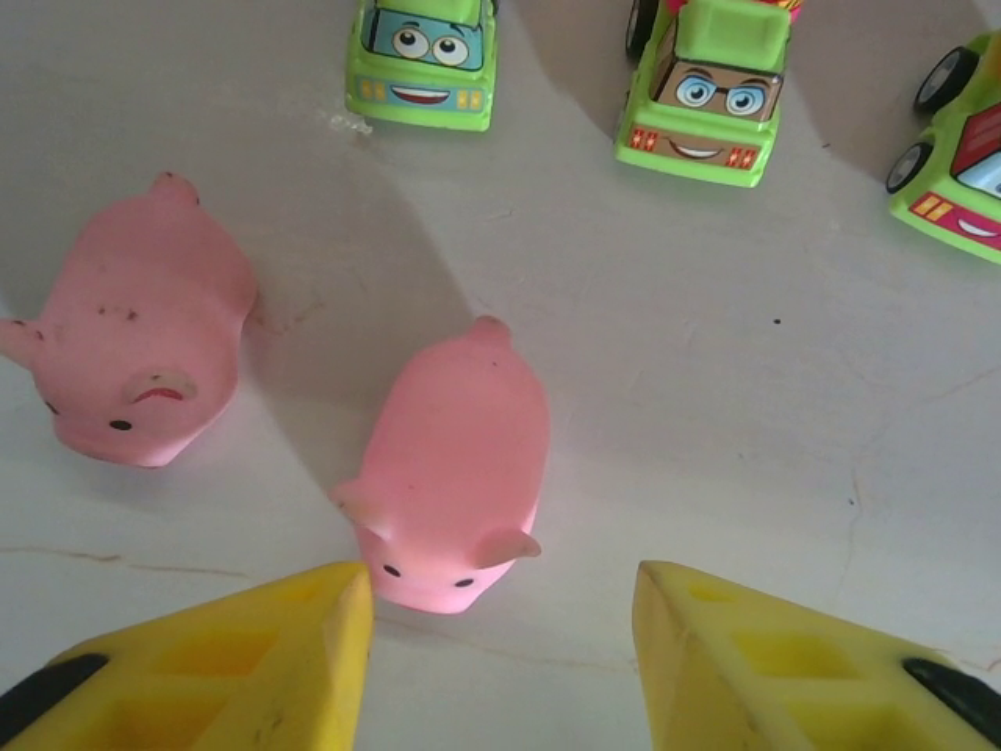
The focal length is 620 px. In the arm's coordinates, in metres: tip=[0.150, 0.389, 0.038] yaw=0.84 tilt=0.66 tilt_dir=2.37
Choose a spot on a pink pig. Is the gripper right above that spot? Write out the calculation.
Pink pig: at (130, 348)
Going straight down, the gripper lands at: (504, 588)
Error right in the picture ≈ -0.059 m
Error up in the picture ≈ 0.037 m
Picture right, in the arm's axes = (cos(yaw), sin(yaw)) = (cos(0.84), sin(0.84)) = (0.667, 0.745)
Picture up, in the arm's axes = (-sin(yaw), cos(yaw)) = (-0.745, 0.667)
Move = error right × picture right + error up × picture up = -0.059 × (0.667, 0.745) + 0.037 × (-0.745, 0.667) = (-0.067, -0.019) m
Target = tip + move = (0.150, 0.389) + (-0.067, -0.019) = (0.083, 0.370) m
Distance to move = √((-0.067)² + (-0.019)²) = 0.070 m
Lined up (within 0.02 m)? 0.070 ≥ 0.02, so no
